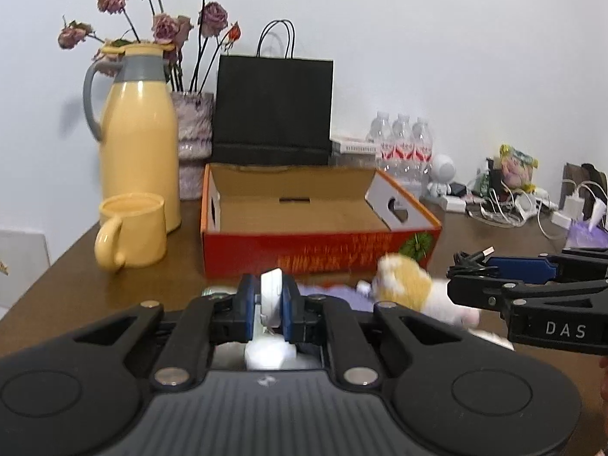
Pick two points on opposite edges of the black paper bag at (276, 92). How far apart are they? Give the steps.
Real span ≈ 24.8 cm
Edge pixels: (216, 90), (331, 94)
Span in pixels = √((331 - 216)² + (94 - 90)²) = 115 px
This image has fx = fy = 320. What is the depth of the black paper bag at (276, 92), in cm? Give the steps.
Distance = focal length × real span / span in pixels = 320 × 24.8 / 115 = 69.0 cm
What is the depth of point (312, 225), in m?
0.53
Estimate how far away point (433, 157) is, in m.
0.80
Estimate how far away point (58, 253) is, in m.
0.85
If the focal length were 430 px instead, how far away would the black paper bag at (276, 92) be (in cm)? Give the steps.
Distance = focal length × real span / span in pixels = 430 × 24.8 / 115 = 92.7 cm
